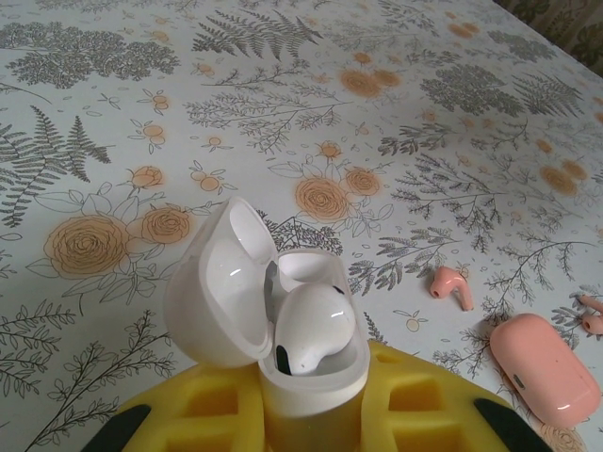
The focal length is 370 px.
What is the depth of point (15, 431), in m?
0.14
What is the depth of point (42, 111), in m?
0.24
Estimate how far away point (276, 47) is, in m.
0.37
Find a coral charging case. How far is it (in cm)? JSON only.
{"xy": [556, 385], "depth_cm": 19.6}
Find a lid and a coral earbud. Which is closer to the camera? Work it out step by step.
Lid: pixel (214, 301), depth: about 6.2 cm
Coral earbud: pixel (448, 280), depth: about 23.1 cm
Compare the depths: 6.2 < 23.1
Answer: lid
